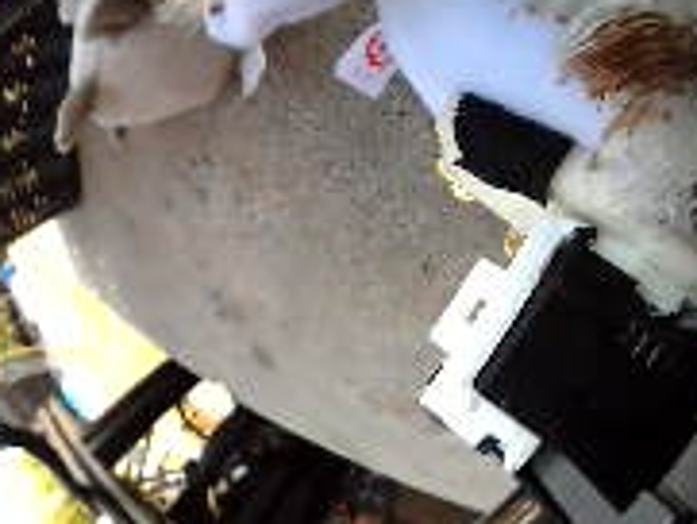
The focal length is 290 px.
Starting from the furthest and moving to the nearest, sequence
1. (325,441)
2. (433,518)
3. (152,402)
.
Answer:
(433,518), (152,402), (325,441)

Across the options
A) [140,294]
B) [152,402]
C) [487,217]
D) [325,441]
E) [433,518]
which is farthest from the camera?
[433,518]

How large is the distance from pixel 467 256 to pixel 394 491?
2.280 ft

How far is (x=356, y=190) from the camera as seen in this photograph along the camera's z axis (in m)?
0.12

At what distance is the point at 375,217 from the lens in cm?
12.2

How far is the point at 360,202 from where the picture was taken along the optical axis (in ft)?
0.40

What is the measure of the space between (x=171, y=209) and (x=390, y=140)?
6.19 inches

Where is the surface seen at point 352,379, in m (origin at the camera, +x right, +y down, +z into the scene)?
(0.002, 0.072, 0.171)

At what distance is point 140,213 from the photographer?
208mm

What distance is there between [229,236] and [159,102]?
85 millimetres

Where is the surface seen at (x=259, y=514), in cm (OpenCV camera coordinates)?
(-9.6, 24.5, 21.9)

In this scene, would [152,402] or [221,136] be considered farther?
[152,402]

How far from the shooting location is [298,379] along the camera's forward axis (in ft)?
0.65

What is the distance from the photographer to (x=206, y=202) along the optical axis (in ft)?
0.54

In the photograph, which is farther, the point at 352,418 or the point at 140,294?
the point at 140,294

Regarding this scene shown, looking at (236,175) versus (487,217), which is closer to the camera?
(487,217)

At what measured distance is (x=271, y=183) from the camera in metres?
0.14

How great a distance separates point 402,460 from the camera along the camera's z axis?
18.9cm

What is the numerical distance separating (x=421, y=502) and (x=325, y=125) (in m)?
1.53

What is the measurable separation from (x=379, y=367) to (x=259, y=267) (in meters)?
0.09

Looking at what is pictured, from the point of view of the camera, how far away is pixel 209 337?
235 millimetres

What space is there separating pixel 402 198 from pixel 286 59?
3.03 inches

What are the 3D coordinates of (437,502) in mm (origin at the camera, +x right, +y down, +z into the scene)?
(380, 1069, 991)
